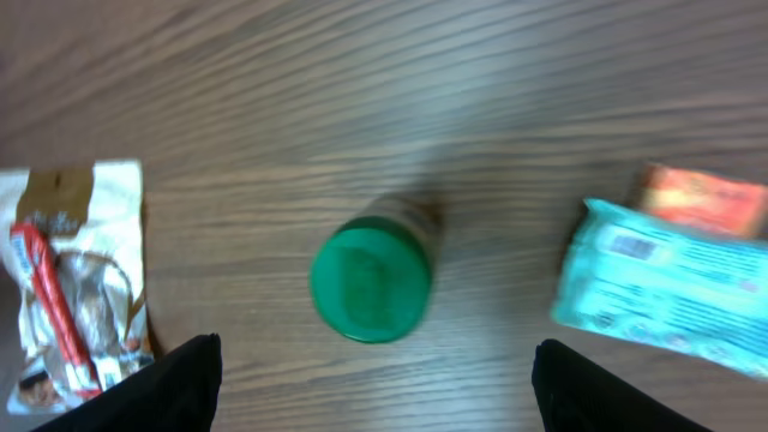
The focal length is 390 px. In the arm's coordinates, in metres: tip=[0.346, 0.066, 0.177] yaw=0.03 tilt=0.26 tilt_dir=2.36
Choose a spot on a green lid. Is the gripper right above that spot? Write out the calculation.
Green lid: at (372, 274)
Where the gripper would land: (413, 256)
Offset right in the picture ≈ -0.016 m
Offset up in the picture ≈ -0.007 m
Picture right, in the arm's axes = (cos(yaw), sin(yaw)) = (cos(0.03), sin(0.03)) = (1.000, 0.030)
Picture up, in the arm's axes = (-sin(yaw), cos(yaw)) = (-0.030, 1.000)
Move = offset right × picture right + offset up × picture up = -0.016 × (1.000, 0.030) + (-0.007) × (-0.030, 1.000) = (-0.016, -0.007) m
New position = tip + move = (0.346, 0.066) + (-0.016, -0.007) = (0.330, 0.059) m
Distance to move = √((-0.016)² + (-0.007)²) = 0.017 m
Lined up (within 0.02 m)? 0.017 < 0.02, so yes
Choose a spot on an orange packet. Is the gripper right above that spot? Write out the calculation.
Orange packet: at (705, 202)
Where the gripper would land: (413, 256)
Offset right in the picture ≈ 0.155 m
Offset up in the picture ≈ 0.013 m
Picture right, in the arm's axes = (cos(yaw), sin(yaw)) = (cos(0.03), sin(0.03)) = (1.000, 0.030)
Picture up, in the arm's axes = (-sin(yaw), cos(yaw)) = (-0.030, 1.000)
Move = offset right × picture right + offset up × picture up = 0.155 × (1.000, 0.030) + 0.013 × (-0.030, 1.000) = (0.155, 0.018) m
New position = tip + move = (0.346, 0.066) + (0.155, 0.018) = (0.501, 0.084) m
Distance to move = √(0.155² + 0.018²) = 0.156 m
Lined up (within 0.02 m)? 0.156 ≥ 0.02, so no
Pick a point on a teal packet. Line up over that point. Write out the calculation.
Teal packet: at (665, 287)
Where the gripper would land: (413, 256)
Offset right in the picture ≈ 0.136 m
Offset up in the picture ≈ -0.034 m
Picture right, in the arm's axes = (cos(yaw), sin(yaw)) = (cos(0.03), sin(0.03)) = (1.000, 0.030)
Picture up, in the arm's axes = (-sin(yaw), cos(yaw)) = (-0.030, 1.000)
Move = offset right × picture right + offset up × picture up = 0.136 × (1.000, 0.030) + (-0.034) × (-0.030, 1.000) = (0.137, -0.030) m
New position = tip + move = (0.346, 0.066) + (0.137, -0.030) = (0.483, 0.036) m
Distance to move = √(0.137² + (-0.030)²) = 0.140 m
Lined up already (within 0.02 m)? 0.140 ≥ 0.02, so no
